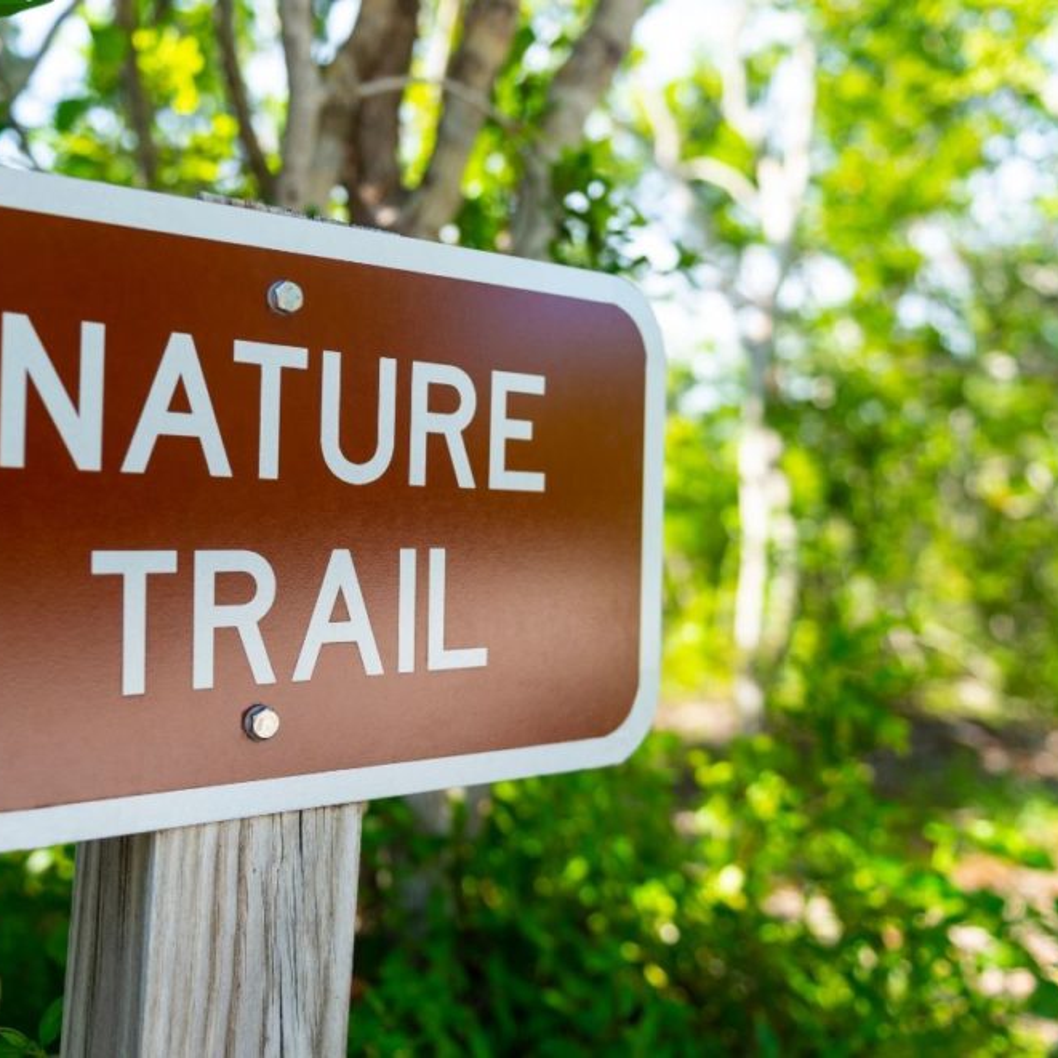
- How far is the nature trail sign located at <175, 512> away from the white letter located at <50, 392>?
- 65 mm
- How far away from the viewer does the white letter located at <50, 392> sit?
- 596 mm
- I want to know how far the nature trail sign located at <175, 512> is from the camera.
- 623 mm
